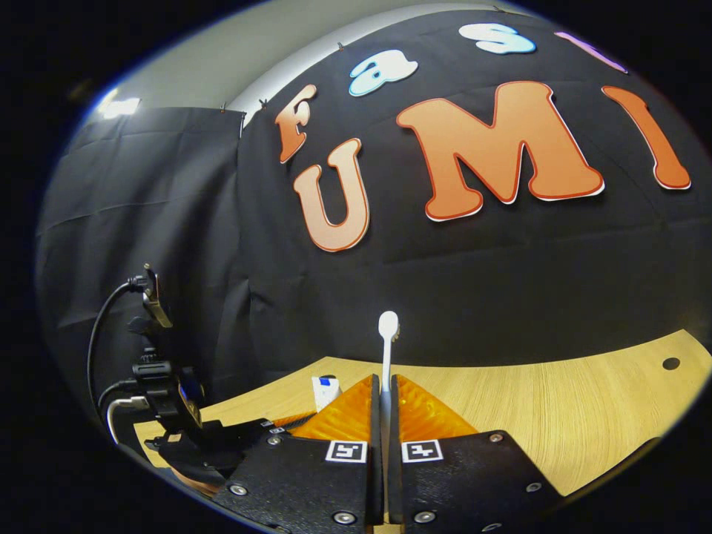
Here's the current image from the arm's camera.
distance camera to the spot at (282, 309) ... 782 millimeters
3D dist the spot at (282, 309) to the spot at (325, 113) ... 733 millimeters
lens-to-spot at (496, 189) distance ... 341 millimeters
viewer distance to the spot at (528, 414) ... 233 millimeters
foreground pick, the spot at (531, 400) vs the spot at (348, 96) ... the spot at (531, 400)
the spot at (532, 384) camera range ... 307 millimeters
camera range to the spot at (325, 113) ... 581 millimeters
